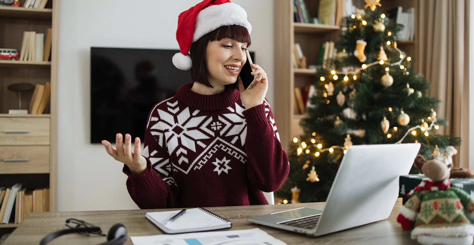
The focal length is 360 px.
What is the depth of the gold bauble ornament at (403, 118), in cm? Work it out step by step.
Opposite edges: (402, 109), (402, 126)
Physical span ≈ 9.0 cm
Apparent span = 126 - 109 = 17 px
Distance from the camera = focal length × physical span / apparent span = 360 × 9.0 / 17 = 190.6 cm
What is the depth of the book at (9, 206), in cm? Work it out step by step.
Opposite edges: (18, 183), (3, 223)
Physical span ≈ 30.3 cm
Apparent span = √((18 - 3)² + (223 - 183)²) = 43 px
Distance from the camera = focal length × physical span / apparent span = 360 × 30.3 / 43 = 253.7 cm
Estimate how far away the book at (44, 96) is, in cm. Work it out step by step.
Opposite edges: (50, 82), (40, 114)
Physical span ≈ 24.5 cm
Apparent span = √((50 - 40)² + (114 - 82)²) = 34 px
Distance from the camera = focal length × physical span / apparent span = 360 × 24.5 / 34 = 259.4 cm
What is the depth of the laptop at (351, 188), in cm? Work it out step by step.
Opposite edges: (248, 220), (419, 144)
Physical span ≈ 38.0 cm
Apparent span = √((419 - 248)² + (220 - 144)²) = 187 px
Distance from the camera = focal length × physical span / apparent span = 360 × 38.0 / 187 = 73.2 cm
